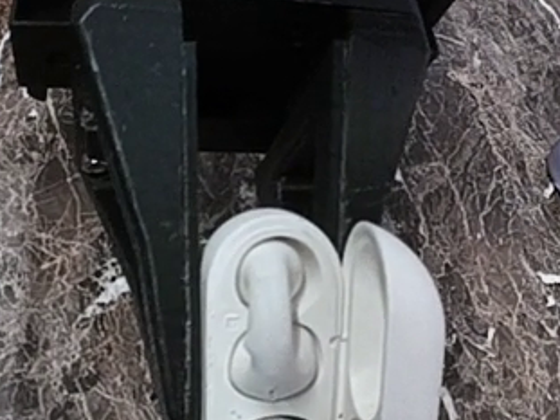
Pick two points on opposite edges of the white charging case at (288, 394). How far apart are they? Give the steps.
True size ≈ 3.9 cm
Edges: (202, 386), (437, 409)
Size in pixels = √((437 − 202)² + (409 − 386)²) = 236 px
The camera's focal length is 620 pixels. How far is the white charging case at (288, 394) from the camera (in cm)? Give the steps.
Distance from the camera = focal length × true size ÷ size in pixels = 620 × 3.9 ÷ 236 = 10.2 cm
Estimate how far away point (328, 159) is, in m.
0.115
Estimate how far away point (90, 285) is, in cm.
23.9
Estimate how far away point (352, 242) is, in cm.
10.1
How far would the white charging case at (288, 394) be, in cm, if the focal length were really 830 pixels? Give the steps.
Distance from the camera = focal length × true size ÷ size in pixels = 830 × 3.9 ÷ 236 = 13.7 cm
